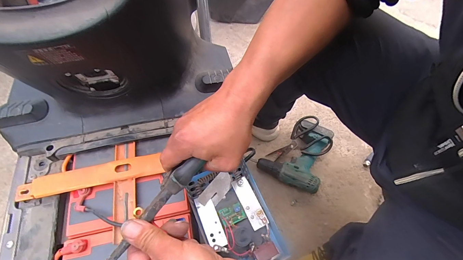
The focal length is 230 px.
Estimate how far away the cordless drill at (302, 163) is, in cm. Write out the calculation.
Edges: (319, 125), (298, 189)
Real size across the line of sight ~ 20.4 cm
Apparent size = sqrt((319 - 298)**2 + (189 - 125)**2) = 67 px
Depth = focal length * real size / apparent size = 230 * 20.4 / 67 = 70.0 cm
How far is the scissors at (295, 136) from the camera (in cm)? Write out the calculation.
Edges: (316, 116), (275, 161)
Real size across the line of sight ~ 18.8 cm
Apparent size = sqrt((316 - 275)**2 + (161 - 116)**2) = 61 px
Depth = focal length * real size / apparent size = 230 * 18.8 / 61 = 70.9 cm
